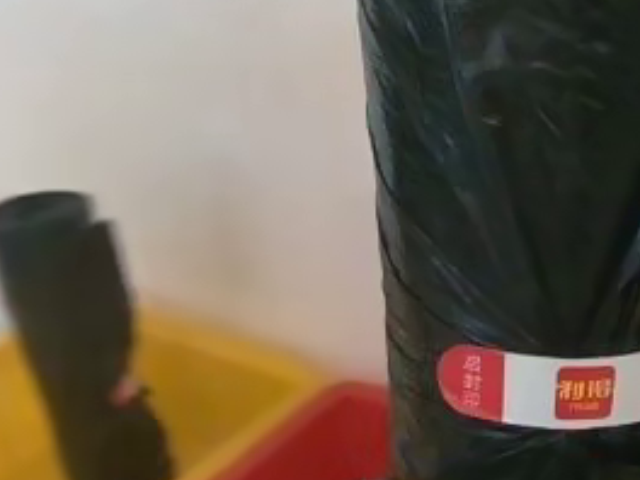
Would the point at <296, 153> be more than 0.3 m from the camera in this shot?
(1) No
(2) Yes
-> 2
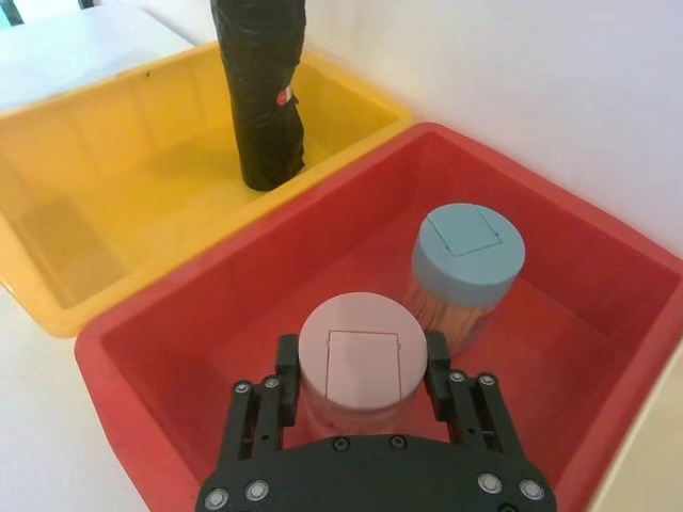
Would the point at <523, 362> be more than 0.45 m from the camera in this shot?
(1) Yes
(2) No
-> 2
